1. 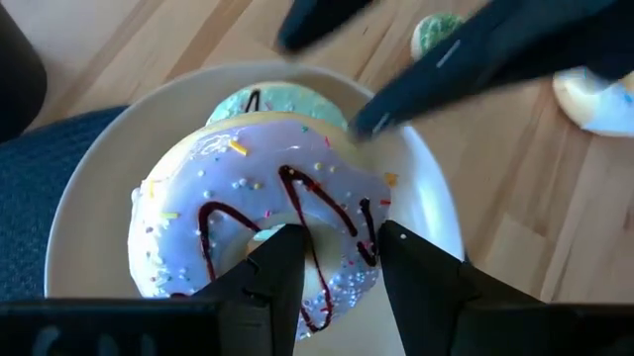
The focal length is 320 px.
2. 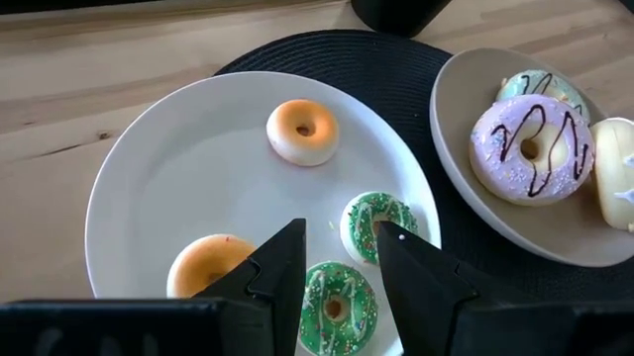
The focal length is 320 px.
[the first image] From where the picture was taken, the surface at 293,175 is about 9 cm away.
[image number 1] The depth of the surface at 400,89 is 9 cm.
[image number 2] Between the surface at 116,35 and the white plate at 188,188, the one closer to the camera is the white plate at 188,188.
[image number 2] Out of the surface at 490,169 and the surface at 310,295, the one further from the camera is the surface at 490,169.
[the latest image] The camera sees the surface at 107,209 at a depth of 16 cm.
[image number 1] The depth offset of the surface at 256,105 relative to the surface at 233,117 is 7 cm.
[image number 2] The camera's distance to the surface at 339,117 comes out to 23 cm.
